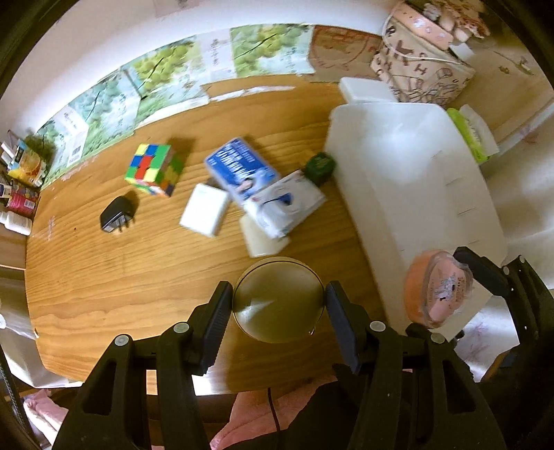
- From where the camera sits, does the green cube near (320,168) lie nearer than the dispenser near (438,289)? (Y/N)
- N
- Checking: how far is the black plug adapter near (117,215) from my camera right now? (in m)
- 0.240 m
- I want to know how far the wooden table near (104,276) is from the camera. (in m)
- 0.244 m
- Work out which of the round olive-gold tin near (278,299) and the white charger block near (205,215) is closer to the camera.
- the round olive-gold tin
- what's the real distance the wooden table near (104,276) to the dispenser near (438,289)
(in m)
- 0.393 m
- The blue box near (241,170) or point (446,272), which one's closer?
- point (446,272)
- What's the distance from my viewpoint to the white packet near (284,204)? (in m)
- 0.232 m
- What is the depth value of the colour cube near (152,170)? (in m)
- 0.224 m
